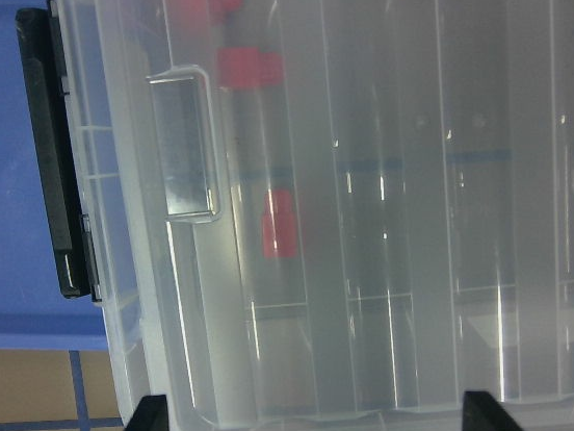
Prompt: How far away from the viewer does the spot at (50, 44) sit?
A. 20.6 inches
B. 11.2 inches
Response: B.

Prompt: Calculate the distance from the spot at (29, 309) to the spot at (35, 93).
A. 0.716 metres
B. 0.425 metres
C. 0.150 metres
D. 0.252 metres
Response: D.

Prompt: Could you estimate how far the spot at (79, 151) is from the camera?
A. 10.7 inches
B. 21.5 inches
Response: A.

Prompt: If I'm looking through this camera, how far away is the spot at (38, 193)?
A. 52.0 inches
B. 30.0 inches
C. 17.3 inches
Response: C.

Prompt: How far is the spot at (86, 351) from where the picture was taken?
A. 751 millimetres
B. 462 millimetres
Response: B.

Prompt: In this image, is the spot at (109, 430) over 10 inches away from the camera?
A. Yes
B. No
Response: A.

